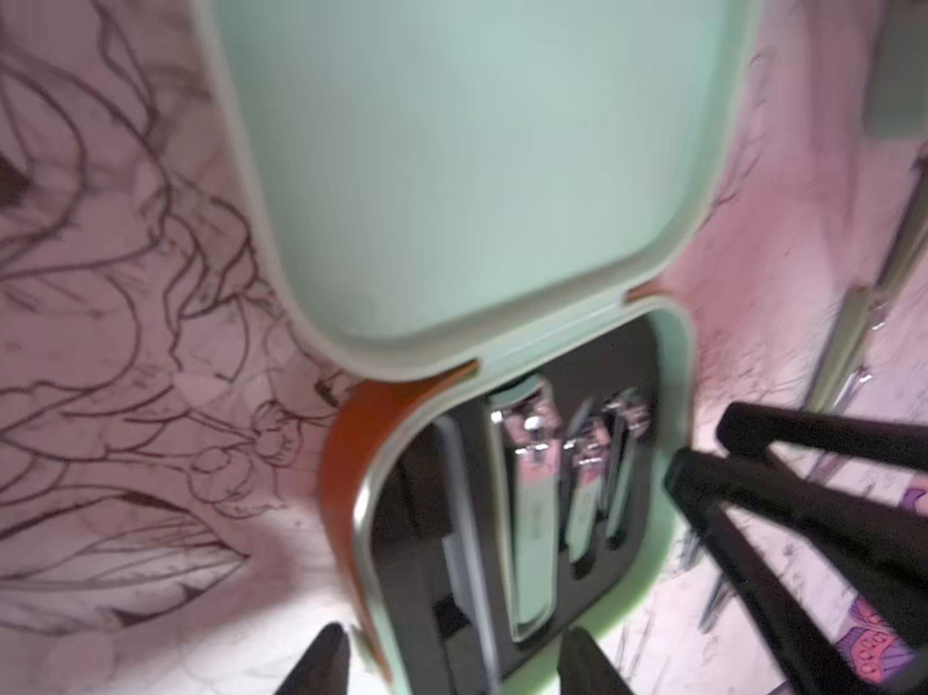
Relative to the gripper, how far over to the left or right is the case at pixel (477, 155)? right 0.3 cm
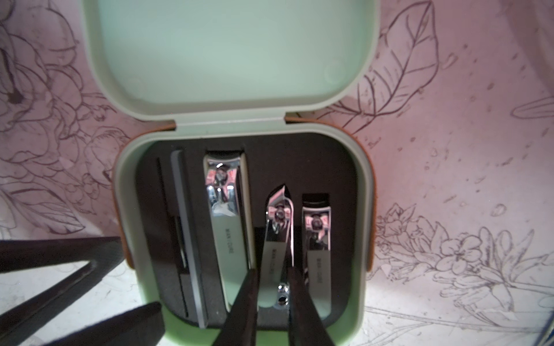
Relative to the gripper, how far over to the left or right is the rounded-square mint-green plastic case at pixel (216, 65)? left 2.4 cm
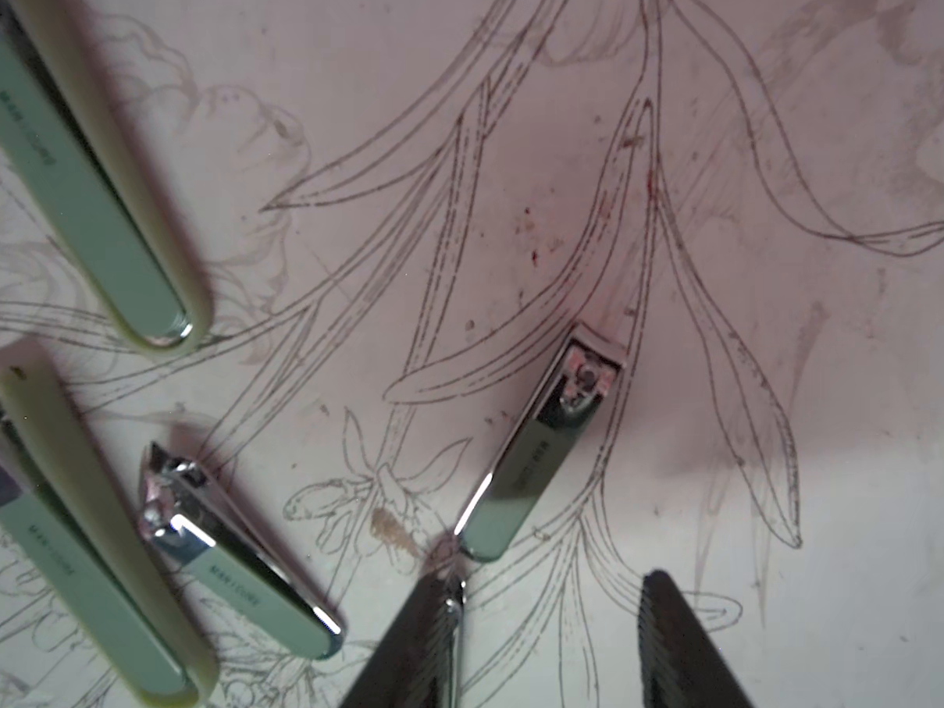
Relative to the gripper, how far over to the left or right is the small chrome clipper at pixel (573, 389)? right 0.6 cm
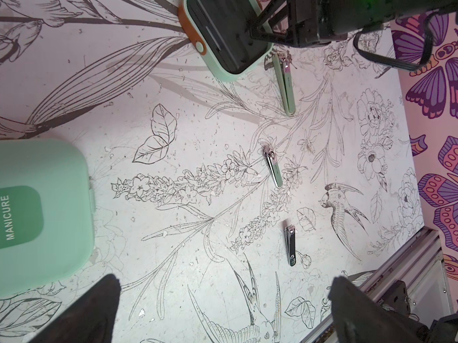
Relative to the gripper, how far over to the left or right is the mint-green case at pixel (5, 195)? left 16.2 cm
